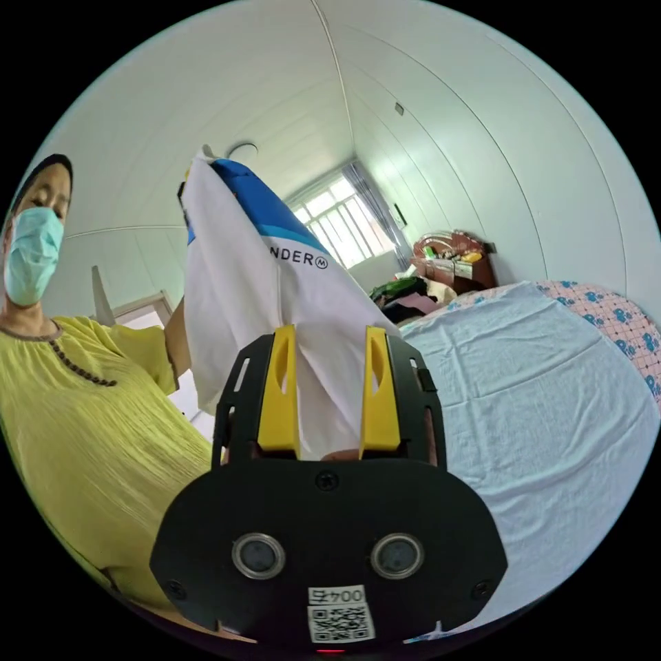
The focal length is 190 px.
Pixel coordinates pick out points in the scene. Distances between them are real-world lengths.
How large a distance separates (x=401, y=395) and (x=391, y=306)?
2098 mm

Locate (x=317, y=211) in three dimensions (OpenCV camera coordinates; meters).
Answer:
(-0.259, -2.773, 3.777)

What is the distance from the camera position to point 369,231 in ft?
12.050

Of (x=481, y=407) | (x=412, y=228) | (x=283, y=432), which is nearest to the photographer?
(x=283, y=432)

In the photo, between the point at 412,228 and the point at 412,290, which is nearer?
the point at 412,290

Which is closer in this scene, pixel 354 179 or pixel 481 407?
pixel 481 407

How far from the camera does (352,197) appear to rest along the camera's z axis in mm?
3503

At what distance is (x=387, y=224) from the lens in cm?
348.2

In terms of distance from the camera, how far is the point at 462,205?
1233 millimetres

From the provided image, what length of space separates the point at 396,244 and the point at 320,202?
1940 mm

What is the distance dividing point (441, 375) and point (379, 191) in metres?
4.153

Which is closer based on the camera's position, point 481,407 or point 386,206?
point 481,407

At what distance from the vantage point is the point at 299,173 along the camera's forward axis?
9.414 ft

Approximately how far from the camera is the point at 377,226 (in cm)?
359.5

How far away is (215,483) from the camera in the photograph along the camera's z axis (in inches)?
1.59

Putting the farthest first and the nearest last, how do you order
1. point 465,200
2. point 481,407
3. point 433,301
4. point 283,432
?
point 433,301 > point 465,200 > point 481,407 > point 283,432

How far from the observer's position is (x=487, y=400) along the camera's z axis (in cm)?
43.4

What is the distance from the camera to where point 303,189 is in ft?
11.361

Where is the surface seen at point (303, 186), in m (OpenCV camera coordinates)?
(-0.545, -3.196, 3.386)

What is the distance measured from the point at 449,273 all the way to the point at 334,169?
3451 millimetres

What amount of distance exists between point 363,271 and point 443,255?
201.7 centimetres

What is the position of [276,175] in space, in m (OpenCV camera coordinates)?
(-0.918, -2.809, 2.616)

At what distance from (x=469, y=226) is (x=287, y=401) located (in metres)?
2.060
